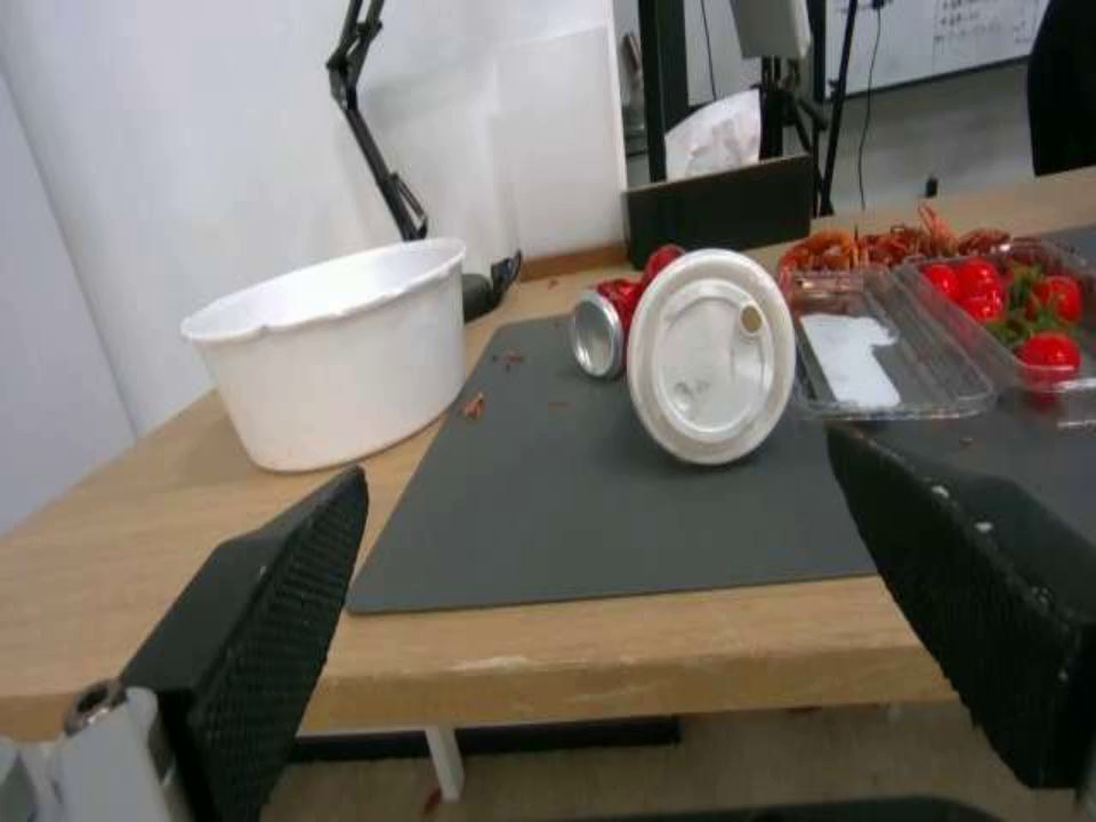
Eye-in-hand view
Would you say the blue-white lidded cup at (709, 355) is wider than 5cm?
Yep.
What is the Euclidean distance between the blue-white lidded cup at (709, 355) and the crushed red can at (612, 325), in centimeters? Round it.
The distance is about 13cm.
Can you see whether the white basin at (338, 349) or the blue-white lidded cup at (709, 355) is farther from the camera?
It's the white basin.
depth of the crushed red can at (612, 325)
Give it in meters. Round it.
Approximately 0.42m.
